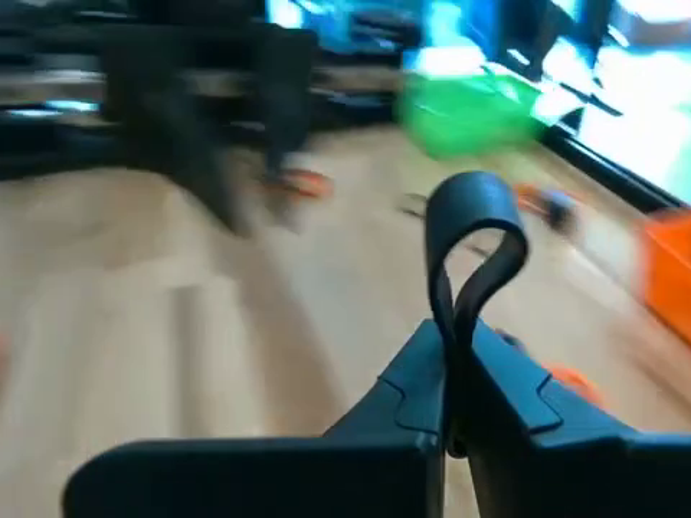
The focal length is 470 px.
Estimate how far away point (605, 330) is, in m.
0.315
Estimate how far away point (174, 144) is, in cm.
16.2
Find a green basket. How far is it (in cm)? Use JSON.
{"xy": [446, 102], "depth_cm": 58.5}
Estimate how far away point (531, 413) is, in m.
0.063
